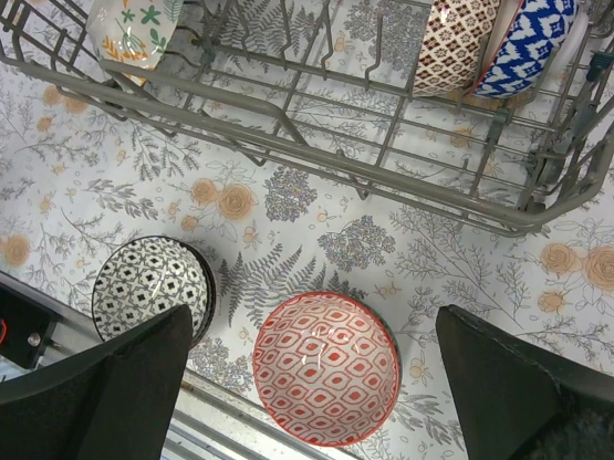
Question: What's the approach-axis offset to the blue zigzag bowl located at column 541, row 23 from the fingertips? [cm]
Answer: 22.0 centimetres

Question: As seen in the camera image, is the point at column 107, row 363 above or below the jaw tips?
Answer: Below

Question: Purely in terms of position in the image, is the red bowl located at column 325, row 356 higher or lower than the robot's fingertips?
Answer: Lower

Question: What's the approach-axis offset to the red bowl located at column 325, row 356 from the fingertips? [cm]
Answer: 8.4 centimetres

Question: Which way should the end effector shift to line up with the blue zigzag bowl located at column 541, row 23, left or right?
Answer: Right

